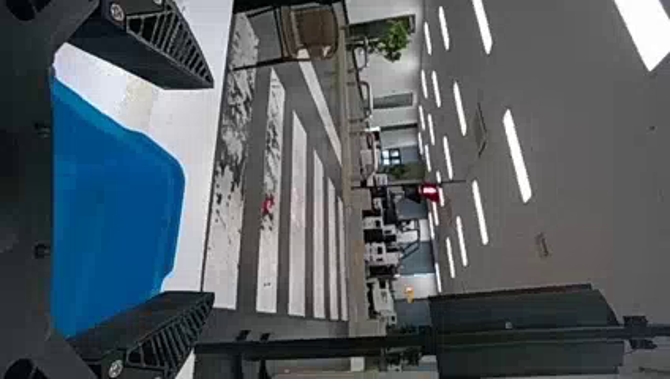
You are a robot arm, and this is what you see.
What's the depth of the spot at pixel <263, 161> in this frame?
290.2 centimeters.
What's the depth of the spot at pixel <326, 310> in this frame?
447.2 centimeters.
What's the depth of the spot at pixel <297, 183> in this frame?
379.5 centimeters.
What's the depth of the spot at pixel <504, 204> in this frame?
441.0 centimeters.
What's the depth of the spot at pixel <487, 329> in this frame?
141.6 centimeters.
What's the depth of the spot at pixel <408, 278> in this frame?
615.8 centimeters.
